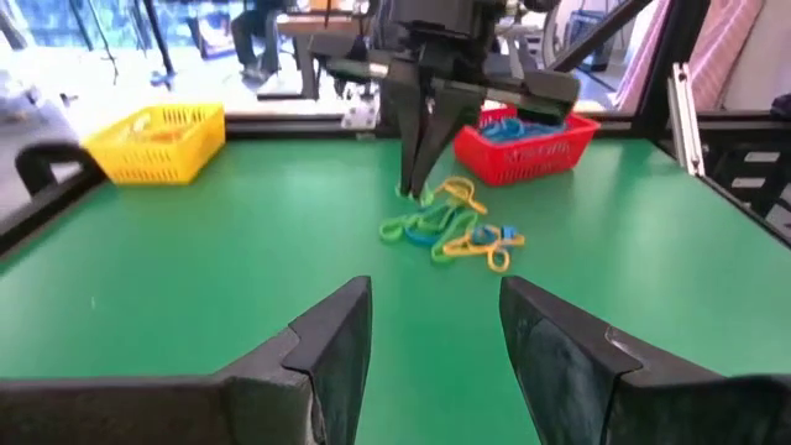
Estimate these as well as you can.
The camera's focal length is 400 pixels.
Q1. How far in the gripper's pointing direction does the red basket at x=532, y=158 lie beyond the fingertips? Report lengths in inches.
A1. 14.0 inches

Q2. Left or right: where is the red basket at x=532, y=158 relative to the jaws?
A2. Right

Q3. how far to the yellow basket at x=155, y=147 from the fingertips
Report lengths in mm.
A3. 440 millimeters

